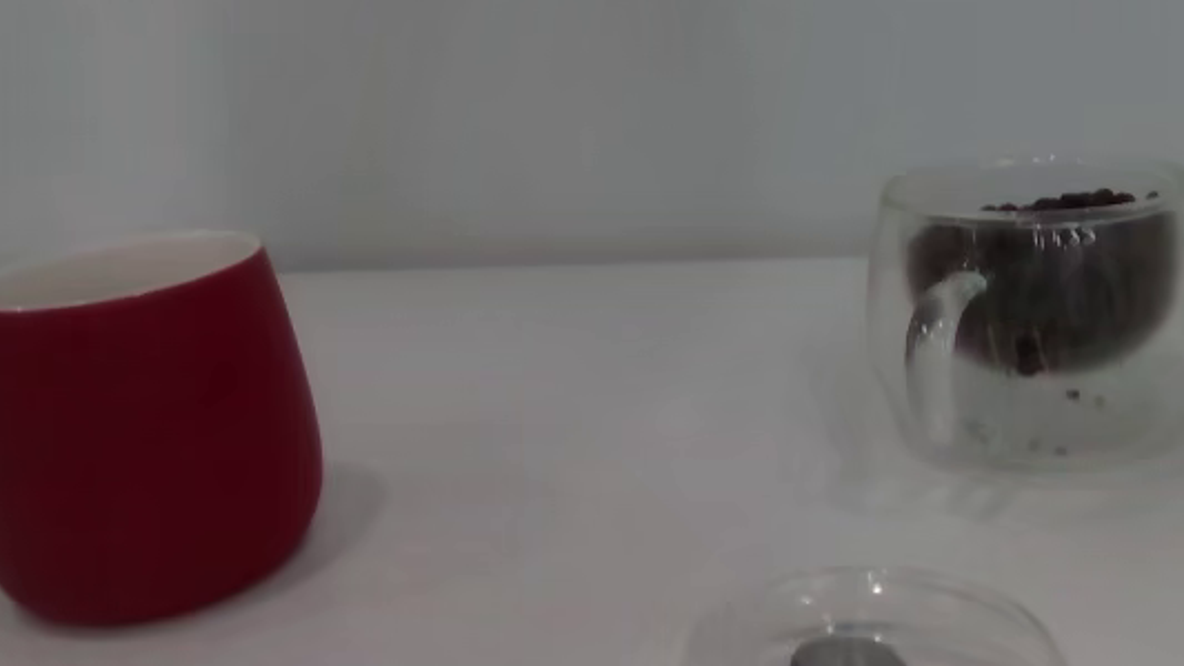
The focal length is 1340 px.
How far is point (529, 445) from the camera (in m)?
0.426
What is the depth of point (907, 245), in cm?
38.4
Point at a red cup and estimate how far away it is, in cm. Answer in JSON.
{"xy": [141, 440], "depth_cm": 33.2}
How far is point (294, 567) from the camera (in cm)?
35.9
